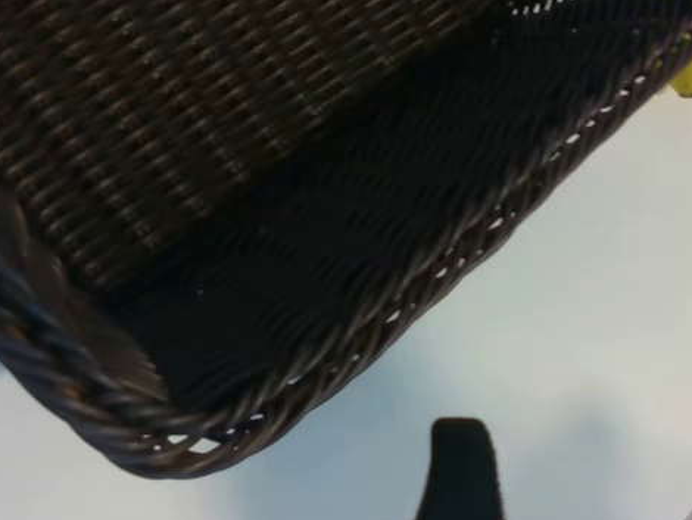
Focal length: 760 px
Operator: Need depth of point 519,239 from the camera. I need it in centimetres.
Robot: It's 35.2 centimetres away.
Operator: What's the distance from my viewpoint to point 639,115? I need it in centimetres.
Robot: Maybe 39.6 centimetres.
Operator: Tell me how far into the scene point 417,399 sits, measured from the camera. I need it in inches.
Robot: About 12.6 inches from the camera.
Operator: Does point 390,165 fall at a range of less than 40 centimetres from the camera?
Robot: Yes
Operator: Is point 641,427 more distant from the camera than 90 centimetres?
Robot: No
